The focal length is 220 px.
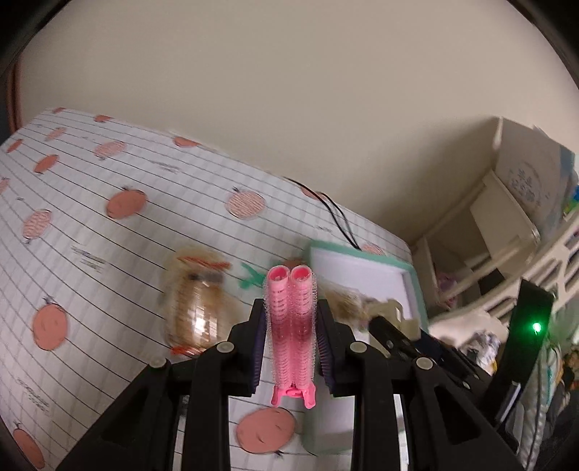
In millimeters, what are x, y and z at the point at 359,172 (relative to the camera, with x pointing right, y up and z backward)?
(161, 173, -466)

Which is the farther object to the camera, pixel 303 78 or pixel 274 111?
pixel 274 111

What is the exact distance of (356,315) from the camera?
10.82 inches

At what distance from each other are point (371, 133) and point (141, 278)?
18.60 inches

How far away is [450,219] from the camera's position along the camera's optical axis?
45.9 cm

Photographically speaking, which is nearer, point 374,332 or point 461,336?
point 374,332

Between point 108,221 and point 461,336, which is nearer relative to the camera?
point 108,221

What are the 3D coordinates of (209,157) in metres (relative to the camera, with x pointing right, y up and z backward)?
(-0.155, 0.177, -0.388)

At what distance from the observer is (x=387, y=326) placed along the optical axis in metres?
0.165

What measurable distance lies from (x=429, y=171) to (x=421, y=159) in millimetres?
39

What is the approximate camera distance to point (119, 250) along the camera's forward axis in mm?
231

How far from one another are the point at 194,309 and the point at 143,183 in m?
0.247

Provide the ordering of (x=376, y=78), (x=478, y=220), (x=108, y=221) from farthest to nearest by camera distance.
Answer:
(x=478, y=220), (x=376, y=78), (x=108, y=221)

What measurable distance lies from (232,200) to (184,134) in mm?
285

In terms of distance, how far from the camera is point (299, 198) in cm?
41.6

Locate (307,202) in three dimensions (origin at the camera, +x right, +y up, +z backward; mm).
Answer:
(36, 88, -418)

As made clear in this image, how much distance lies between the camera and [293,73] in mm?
328

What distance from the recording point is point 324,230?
0.391m

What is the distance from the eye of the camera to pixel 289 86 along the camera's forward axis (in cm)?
35.1

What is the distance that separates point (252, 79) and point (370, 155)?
296 mm

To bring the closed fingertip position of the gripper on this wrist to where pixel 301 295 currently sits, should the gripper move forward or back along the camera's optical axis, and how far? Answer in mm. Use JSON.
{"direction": "back", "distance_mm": 31}

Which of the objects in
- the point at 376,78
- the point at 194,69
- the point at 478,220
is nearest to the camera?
the point at 376,78

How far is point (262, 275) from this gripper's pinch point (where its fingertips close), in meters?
0.169

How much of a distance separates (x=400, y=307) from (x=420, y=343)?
1.83 inches

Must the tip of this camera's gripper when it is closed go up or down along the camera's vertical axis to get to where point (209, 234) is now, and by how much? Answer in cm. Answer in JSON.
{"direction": "up", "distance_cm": 5.5}

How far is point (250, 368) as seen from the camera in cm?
7.0

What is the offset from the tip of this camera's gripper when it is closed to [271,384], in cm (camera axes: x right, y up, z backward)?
(-1.9, -12.0, -9.0)
